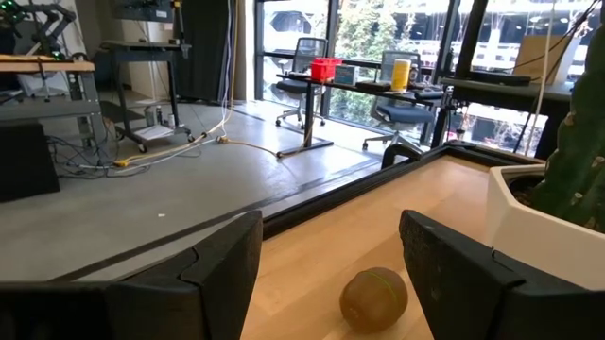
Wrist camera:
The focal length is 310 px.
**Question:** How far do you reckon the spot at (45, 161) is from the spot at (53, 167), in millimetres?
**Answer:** 56 mm

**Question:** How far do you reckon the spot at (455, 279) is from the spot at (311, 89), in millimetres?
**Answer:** 3000 mm

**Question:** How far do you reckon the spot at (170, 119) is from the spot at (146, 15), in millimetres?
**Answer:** 994 mm

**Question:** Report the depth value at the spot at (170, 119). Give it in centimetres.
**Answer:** 321.0 cm

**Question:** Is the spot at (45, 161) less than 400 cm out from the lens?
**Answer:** Yep

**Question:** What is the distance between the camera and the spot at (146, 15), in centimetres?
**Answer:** 261.6 cm

